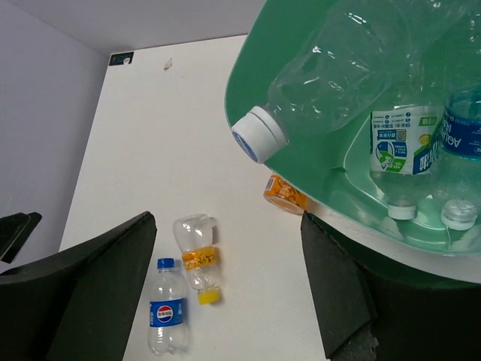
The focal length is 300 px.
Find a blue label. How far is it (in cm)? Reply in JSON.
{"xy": [166, 312], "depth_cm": 49.4}
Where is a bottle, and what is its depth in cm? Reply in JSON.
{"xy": [192, 229], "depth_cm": 50.8}
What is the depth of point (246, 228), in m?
0.493
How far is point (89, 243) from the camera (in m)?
0.100
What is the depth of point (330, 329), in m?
0.102
